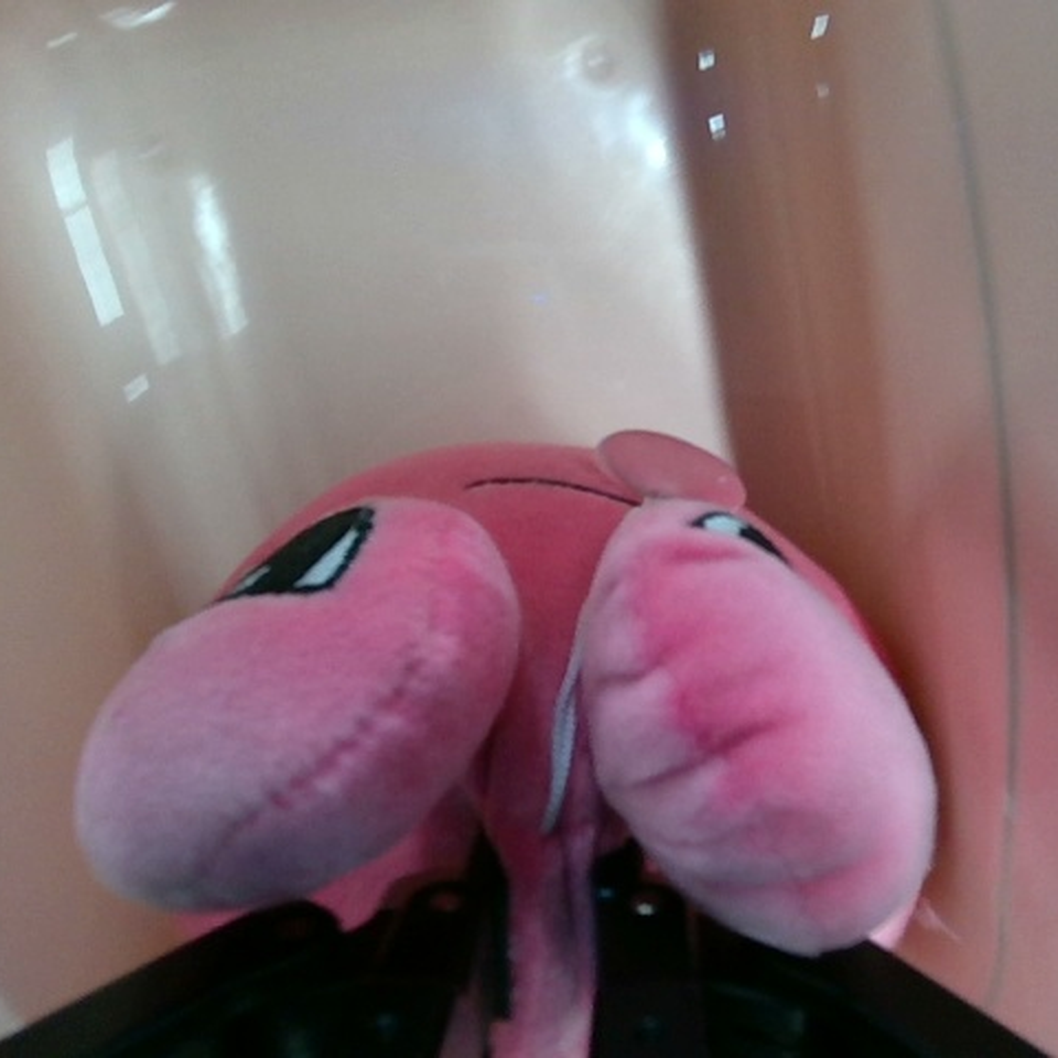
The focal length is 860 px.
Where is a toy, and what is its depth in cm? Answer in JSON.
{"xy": [552, 649], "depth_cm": 12.9}
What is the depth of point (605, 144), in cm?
22.0
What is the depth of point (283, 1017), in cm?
10.3
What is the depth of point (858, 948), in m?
0.105
